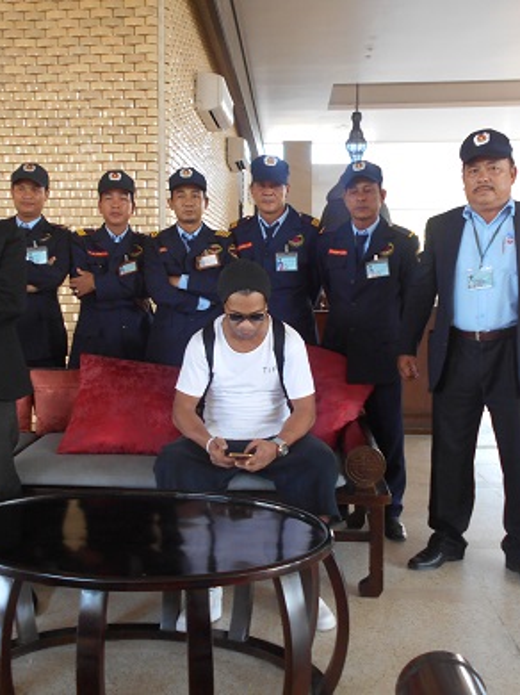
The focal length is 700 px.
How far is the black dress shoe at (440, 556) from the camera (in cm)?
288.3
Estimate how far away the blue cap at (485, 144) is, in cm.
264.9
